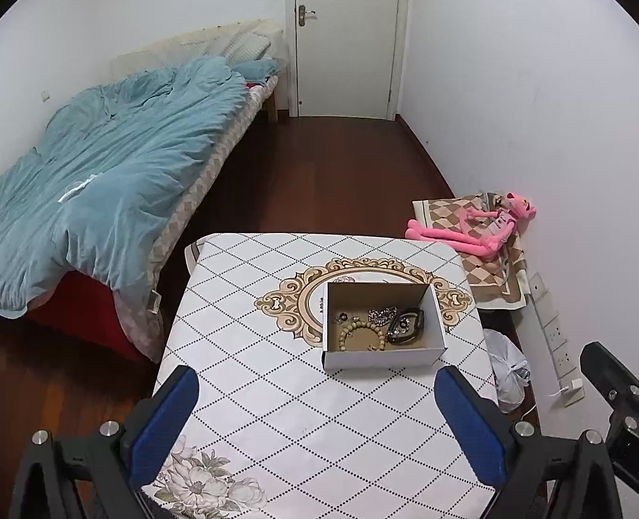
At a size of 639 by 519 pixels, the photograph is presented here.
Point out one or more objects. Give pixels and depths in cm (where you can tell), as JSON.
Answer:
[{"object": "beige bead bracelet", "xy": [359, 335]}, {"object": "blue duvet", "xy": [92, 185], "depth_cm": 48.9}, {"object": "table", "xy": [294, 429], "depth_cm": 35.7}, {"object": "dark bracelet", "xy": [406, 328]}, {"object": "open white cardboard box", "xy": [383, 364], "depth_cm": 40.7}, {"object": "pink plush toy", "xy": [477, 232], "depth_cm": 98.9}]

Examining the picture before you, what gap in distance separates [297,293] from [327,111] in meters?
2.286

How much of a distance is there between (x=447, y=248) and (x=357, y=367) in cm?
36.0

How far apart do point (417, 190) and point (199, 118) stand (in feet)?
3.989

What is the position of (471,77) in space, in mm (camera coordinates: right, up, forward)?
(733, 899, 1044)

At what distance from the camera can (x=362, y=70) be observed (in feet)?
6.603

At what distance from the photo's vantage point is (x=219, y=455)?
1.052 feet

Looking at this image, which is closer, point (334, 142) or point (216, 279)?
point (216, 279)

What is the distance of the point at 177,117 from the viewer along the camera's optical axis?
33.66 inches

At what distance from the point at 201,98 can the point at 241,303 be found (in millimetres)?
1040

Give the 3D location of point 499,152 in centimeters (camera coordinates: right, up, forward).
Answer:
(73.1, 45.3, 95.4)

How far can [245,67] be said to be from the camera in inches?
62.35

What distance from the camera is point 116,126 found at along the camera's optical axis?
1057mm

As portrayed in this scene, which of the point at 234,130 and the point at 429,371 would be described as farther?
the point at 234,130

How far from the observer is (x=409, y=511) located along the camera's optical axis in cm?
26.7

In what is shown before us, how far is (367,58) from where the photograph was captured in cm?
193.3

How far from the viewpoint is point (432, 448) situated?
0.332 m

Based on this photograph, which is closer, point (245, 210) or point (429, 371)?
point (429, 371)
